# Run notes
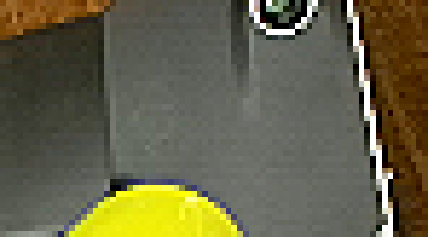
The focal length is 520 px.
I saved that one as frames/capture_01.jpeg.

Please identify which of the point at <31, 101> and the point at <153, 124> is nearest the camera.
the point at <153, 124>
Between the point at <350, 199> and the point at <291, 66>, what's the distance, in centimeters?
12 cm
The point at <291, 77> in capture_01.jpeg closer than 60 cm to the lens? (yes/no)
yes
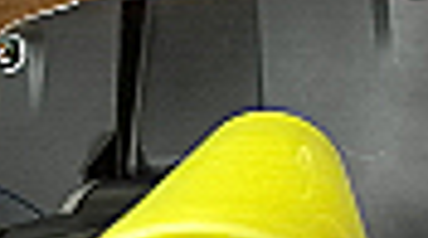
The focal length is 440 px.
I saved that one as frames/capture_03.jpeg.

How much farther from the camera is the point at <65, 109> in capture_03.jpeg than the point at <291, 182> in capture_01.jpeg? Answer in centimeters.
18 cm
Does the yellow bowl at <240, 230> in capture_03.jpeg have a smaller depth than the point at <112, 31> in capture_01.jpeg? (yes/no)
yes
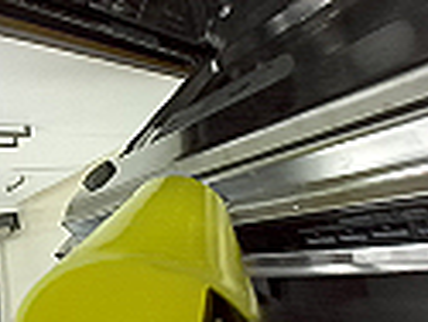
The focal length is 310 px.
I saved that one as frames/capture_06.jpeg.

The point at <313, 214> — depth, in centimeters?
18 cm
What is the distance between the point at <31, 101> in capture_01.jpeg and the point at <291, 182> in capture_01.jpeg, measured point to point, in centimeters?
29 cm
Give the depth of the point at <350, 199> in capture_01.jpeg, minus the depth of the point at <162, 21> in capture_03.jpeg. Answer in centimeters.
-19 cm
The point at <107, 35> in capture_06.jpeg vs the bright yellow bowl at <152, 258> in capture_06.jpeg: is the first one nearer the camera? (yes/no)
no
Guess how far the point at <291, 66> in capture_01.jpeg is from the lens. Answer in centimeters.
44 cm
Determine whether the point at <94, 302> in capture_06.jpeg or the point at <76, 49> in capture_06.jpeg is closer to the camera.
the point at <94, 302> in capture_06.jpeg
